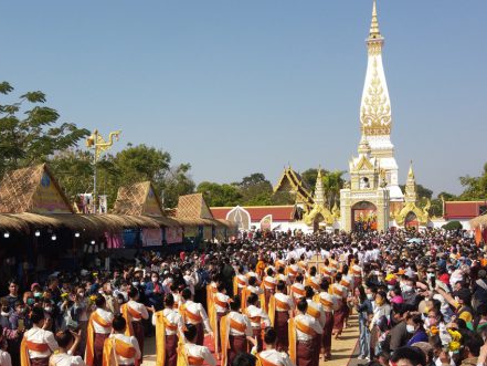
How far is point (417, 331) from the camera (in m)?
7.207
